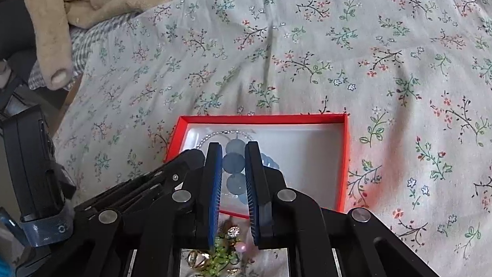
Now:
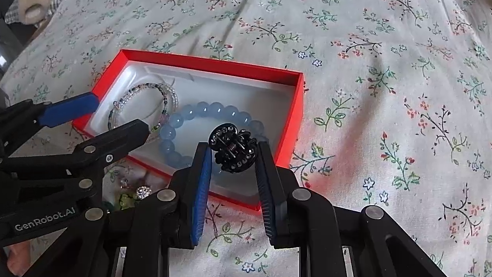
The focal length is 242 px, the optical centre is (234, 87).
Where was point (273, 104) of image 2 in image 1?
[329, 141]
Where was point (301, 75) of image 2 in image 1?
[346, 113]
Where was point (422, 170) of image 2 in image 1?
[453, 159]
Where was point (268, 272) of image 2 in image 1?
hidden
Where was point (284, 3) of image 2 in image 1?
[307, 29]
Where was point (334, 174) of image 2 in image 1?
[384, 181]
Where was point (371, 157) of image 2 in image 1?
[410, 160]
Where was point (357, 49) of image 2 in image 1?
[381, 63]
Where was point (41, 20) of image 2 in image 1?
[69, 82]
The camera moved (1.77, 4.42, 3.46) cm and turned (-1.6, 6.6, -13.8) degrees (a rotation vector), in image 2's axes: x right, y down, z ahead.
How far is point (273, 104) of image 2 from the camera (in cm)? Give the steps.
In image 1: (329, 141)
Lens distortion: too large to triangulate
Depth by eye ~ 16.2 cm
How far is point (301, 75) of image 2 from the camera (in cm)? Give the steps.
In image 1: (346, 113)
Lens distortion: too large to triangulate
Depth by eye ~ 15.4 cm
